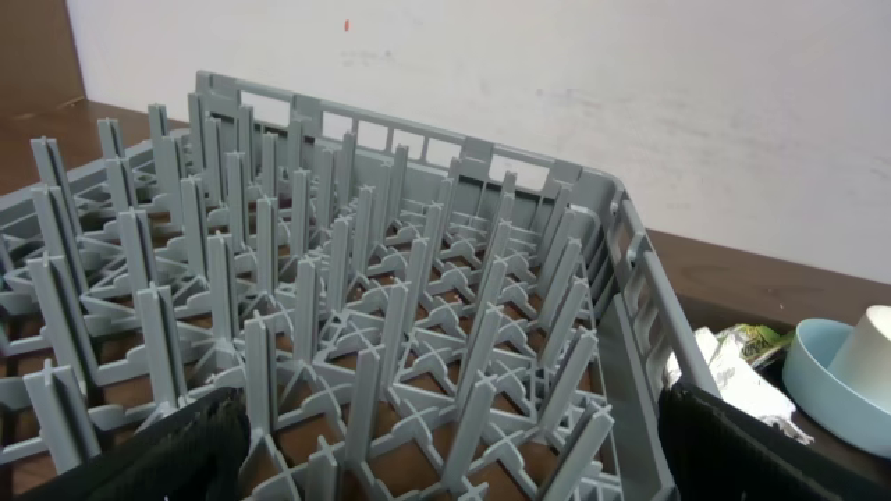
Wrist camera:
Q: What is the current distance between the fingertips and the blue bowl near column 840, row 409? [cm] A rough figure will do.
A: Around 40 centimeters to the blue bowl near column 840, row 409.
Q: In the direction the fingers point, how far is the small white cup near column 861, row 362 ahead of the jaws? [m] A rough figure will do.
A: Approximately 0.20 meters.
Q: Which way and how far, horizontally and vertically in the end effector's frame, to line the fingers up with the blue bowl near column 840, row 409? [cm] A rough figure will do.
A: The in-plane displacement from the gripper axis to the blue bowl near column 840, row 409 amounts to 30 centimeters right and 19 centimeters down.
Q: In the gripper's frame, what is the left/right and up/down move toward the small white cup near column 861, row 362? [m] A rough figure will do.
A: To line the gripper up with the small white cup near column 861, row 362 in its own frame, it should move 0.32 meters right and 0.16 meters down.
